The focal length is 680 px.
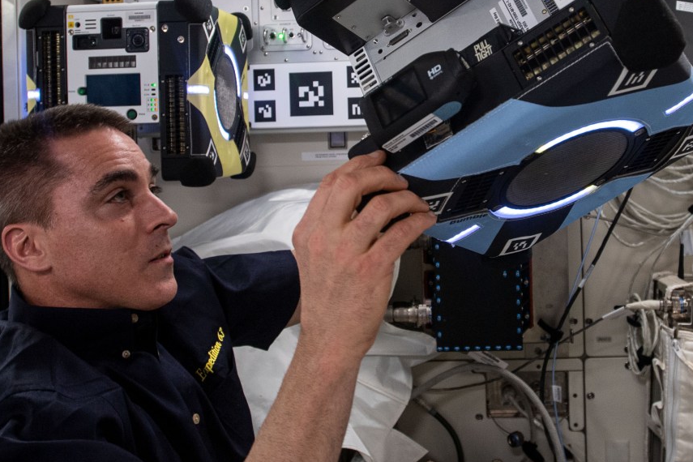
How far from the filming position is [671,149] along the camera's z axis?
1.12 meters

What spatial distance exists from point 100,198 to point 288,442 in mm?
863

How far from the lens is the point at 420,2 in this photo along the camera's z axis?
3.37 feet

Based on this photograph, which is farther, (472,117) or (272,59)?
(272,59)

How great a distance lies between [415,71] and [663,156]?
484 millimetres

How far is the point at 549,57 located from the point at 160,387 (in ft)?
3.81

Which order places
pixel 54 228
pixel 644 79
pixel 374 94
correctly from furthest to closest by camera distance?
pixel 54 228
pixel 374 94
pixel 644 79

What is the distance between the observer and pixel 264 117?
8.35 feet

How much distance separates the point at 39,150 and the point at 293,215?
939mm

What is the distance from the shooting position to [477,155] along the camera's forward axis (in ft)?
3.30

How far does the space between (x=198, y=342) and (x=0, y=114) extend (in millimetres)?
1408

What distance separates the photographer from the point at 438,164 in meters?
1.03

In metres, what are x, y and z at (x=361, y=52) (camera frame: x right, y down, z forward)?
(0.03, -0.31, 1.14)

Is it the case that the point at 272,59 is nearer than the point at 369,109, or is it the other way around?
the point at 369,109

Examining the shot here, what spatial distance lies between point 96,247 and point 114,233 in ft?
0.16

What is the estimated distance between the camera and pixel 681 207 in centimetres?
246

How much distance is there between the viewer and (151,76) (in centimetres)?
245

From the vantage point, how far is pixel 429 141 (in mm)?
1025

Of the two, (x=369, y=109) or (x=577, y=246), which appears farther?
(x=577, y=246)

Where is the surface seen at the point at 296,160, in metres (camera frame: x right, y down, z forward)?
(-0.18, -0.30, 2.78)

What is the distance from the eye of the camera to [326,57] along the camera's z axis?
102 inches

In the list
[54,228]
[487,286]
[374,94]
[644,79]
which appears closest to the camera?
[644,79]

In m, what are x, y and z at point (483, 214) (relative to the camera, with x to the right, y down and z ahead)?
(0.25, -0.04, 1.21)
